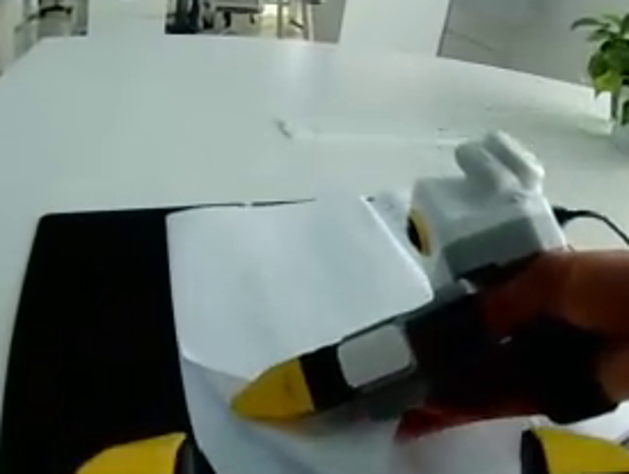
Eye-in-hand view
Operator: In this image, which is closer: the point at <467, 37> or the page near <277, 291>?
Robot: Closer: the page near <277, 291>
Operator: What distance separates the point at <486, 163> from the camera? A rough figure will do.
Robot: About 9 in from the camera.
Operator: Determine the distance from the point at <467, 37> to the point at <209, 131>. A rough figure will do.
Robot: ~138 in
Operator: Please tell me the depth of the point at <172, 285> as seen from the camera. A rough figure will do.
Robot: Estimated at 13 in.
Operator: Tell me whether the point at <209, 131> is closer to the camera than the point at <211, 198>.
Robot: No.
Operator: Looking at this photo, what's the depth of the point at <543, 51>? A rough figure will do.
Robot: Roughly 111 in from the viewpoint.
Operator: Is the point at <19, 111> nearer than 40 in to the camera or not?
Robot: Yes.
